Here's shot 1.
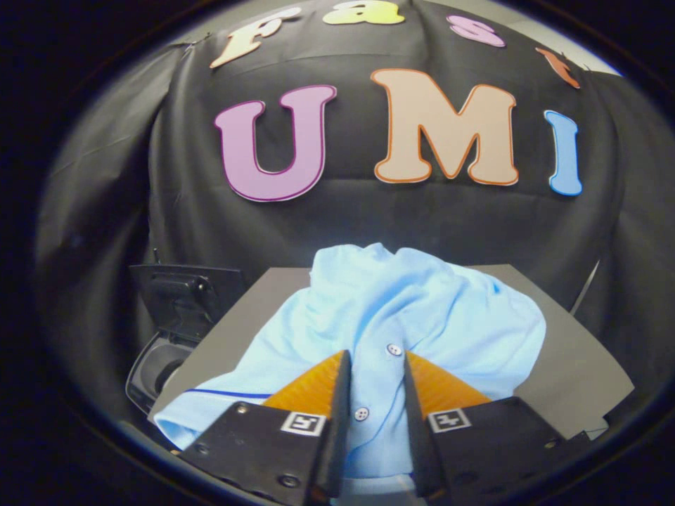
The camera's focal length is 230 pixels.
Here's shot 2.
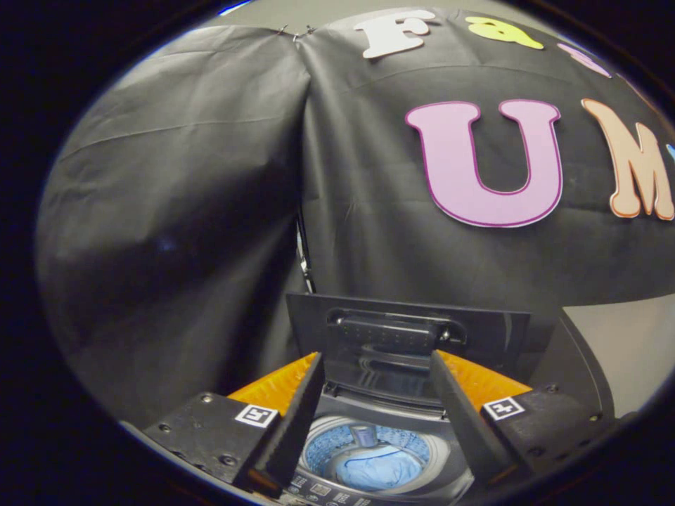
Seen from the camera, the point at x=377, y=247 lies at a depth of 492 millimeters.
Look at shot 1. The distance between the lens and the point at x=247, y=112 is 408 millimeters.
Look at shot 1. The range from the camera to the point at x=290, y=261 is 567 millimeters.
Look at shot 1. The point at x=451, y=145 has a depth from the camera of 355 millimeters.
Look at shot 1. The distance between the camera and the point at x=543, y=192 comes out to 353 millimeters.
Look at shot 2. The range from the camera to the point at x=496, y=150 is 305 millimeters.
